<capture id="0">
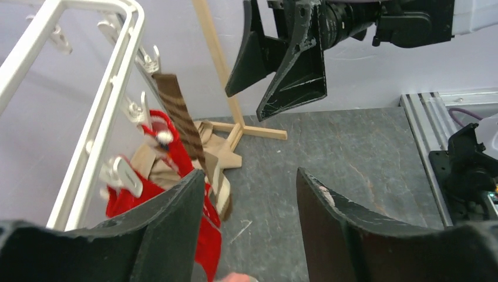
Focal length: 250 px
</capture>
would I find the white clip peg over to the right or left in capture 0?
left
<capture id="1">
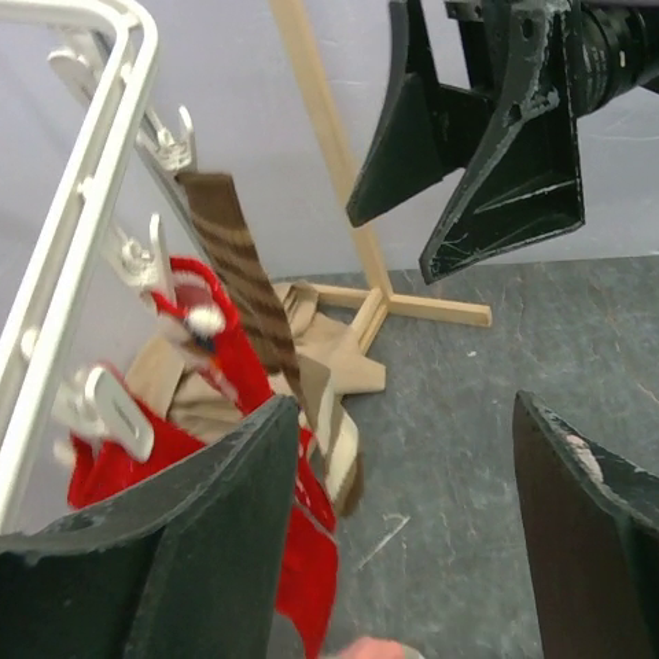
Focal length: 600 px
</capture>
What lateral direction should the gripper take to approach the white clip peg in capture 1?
left
